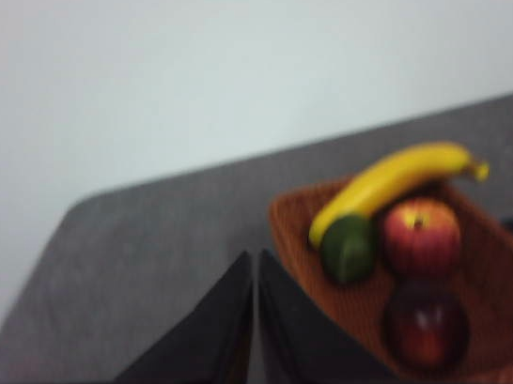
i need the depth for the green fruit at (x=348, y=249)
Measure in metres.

About 0.401 m

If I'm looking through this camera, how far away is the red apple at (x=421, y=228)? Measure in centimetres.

About 38.0 cm

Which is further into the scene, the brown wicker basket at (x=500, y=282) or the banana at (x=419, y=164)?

The banana

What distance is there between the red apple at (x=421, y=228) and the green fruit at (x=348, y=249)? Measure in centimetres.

About 6.8 cm

